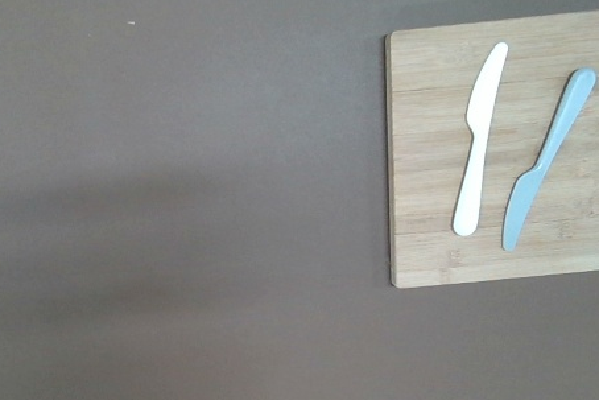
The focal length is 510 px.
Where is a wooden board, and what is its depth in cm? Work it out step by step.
Pixel: (585, 225)
Opposite edges: (516, 19), (522, 276)
Size in the image = sqrt((522 - 516)^2 + (276 - 19)^2) = 257 px
Real size: about 24.0 cm
Distance = focal length * real size / size in the image = 510 * 24.0 / 257 = 47.6 cm
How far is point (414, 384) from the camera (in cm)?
54.0
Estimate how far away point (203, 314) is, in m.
0.520
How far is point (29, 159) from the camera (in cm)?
48.3
